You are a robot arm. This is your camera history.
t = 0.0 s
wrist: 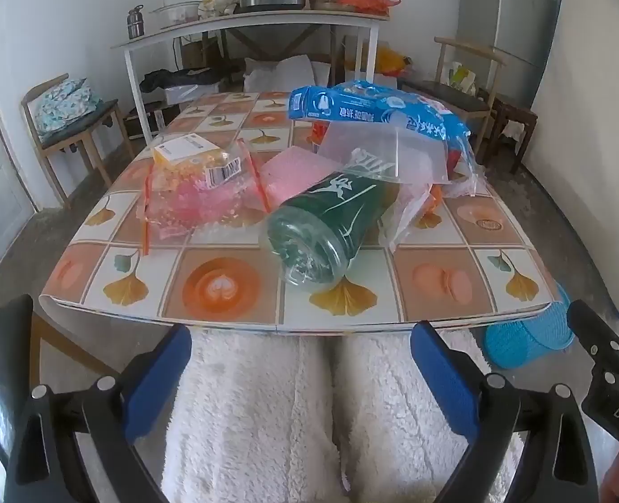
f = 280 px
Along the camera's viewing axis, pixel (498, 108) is 1.08 m out.
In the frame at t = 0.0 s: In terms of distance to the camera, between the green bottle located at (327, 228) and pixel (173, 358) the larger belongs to the green bottle located at (327, 228).
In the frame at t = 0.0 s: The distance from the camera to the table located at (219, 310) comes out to 0.21 m.
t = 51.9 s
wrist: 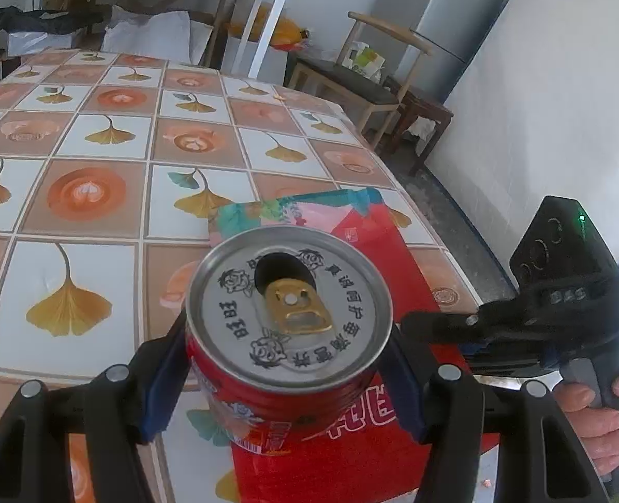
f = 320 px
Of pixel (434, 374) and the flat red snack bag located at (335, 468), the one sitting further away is the flat red snack bag located at (335, 468).
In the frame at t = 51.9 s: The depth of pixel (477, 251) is 1.46 m.
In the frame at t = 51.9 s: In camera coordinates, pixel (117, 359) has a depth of 0.13 m.
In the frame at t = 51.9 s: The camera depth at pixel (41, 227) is 0.16 m.
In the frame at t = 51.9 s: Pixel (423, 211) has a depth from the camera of 1.51 m.
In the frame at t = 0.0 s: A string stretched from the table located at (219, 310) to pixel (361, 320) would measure 0.11 m.
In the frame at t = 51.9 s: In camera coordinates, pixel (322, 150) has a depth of 0.40 m.
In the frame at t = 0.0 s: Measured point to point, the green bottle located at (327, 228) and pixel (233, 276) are 0.10 m apart.
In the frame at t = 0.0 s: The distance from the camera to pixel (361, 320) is 0.20 m.
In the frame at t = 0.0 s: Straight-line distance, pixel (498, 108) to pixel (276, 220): 1.58 m.
